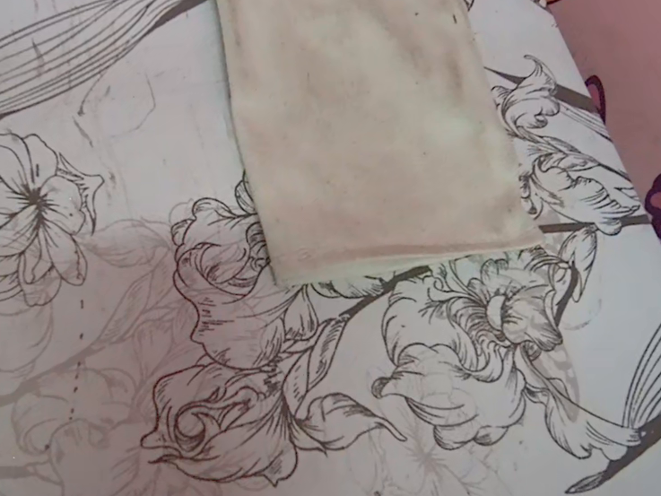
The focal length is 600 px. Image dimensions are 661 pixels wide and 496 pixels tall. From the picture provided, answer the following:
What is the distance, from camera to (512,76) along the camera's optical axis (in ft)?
1.116

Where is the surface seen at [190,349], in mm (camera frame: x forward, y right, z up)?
(208, -51, -33)

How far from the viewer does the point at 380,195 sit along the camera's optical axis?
0.866 ft

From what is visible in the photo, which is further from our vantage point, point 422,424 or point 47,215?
point 422,424

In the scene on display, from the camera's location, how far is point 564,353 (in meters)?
0.277

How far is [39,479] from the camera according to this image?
0.172 metres

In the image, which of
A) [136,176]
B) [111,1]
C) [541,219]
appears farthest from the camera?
[541,219]

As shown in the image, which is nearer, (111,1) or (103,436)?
(103,436)

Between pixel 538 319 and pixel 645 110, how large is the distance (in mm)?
182

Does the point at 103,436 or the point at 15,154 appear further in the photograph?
the point at 15,154

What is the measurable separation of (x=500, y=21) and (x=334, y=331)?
0.210 metres

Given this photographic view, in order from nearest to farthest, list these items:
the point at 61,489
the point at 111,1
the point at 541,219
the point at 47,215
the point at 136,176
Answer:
the point at 61,489
the point at 47,215
the point at 136,176
the point at 111,1
the point at 541,219

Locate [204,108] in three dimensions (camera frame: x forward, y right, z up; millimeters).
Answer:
(252, -55, 56)

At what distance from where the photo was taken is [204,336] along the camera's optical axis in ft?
0.696

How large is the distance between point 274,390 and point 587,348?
0.145 m

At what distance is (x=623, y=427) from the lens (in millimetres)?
274

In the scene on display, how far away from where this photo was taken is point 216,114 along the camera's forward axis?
253 mm

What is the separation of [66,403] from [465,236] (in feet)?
0.562

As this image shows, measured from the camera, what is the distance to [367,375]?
23.4cm

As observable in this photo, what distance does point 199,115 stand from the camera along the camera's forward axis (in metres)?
0.249

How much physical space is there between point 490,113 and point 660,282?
11.2 centimetres

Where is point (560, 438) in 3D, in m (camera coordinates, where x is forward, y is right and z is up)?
(0.259, 0.087, -0.070)

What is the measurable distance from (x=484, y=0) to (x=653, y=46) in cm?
10.5
